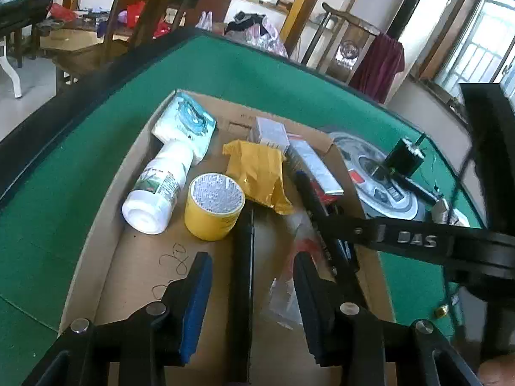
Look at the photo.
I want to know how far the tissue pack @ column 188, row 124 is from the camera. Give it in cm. About 22.0 centimeters.
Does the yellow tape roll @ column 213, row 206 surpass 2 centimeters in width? Yes.
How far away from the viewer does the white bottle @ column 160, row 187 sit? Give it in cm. About 16.0 centimeters.
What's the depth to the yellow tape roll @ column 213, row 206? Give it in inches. About 6.4 inches.
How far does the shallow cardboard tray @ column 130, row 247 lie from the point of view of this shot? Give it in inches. About 6.2 inches.
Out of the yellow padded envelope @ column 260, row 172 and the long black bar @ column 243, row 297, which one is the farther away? The yellow padded envelope.
